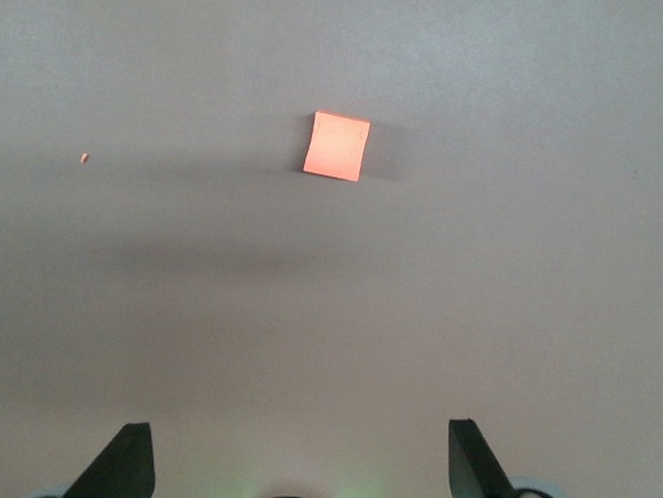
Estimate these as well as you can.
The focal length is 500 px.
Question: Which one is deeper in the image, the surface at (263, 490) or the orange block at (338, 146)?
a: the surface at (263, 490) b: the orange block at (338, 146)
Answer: a

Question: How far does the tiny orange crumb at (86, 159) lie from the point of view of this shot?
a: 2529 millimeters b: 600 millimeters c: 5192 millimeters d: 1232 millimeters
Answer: b

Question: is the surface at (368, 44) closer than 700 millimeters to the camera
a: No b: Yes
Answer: b

